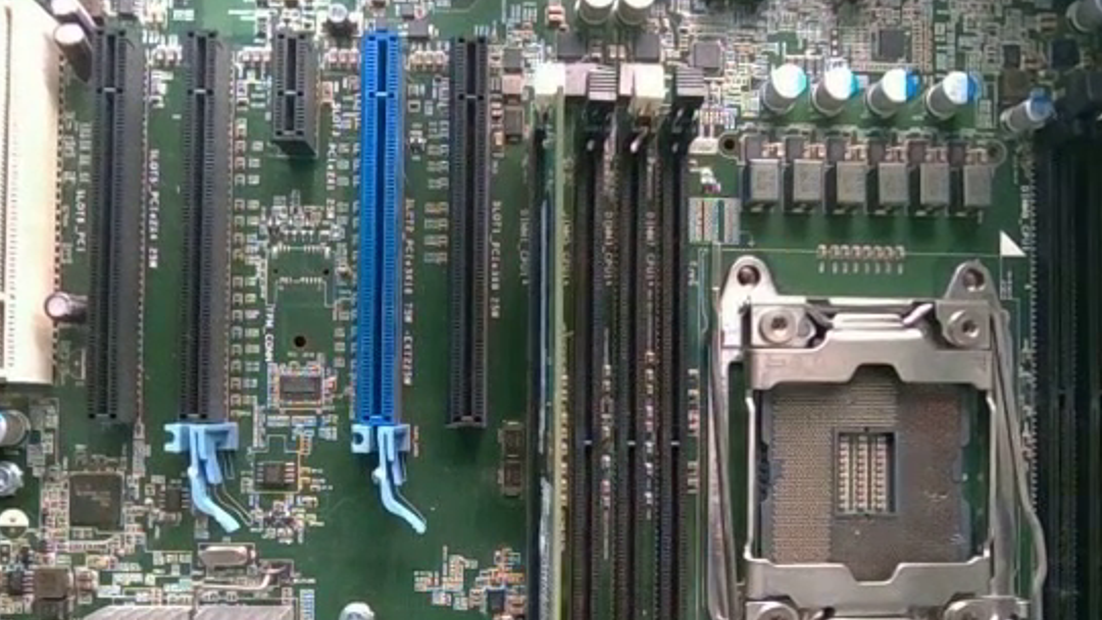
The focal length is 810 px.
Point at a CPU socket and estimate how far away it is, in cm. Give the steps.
Pixel: (866, 468)
Opposite edges: (708, 473), (1021, 468)
Apparent span = sqrt((1021 - 708)^2 + (473 - 468)^2) = 313 px
Actual span: about 7.8 cm
Distance from the camera = focal length * actual span / apparent span = 810 * 7.8 / 313 = 20.2 cm
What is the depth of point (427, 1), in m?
0.196
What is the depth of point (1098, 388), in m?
0.196
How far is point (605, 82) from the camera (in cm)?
17.7
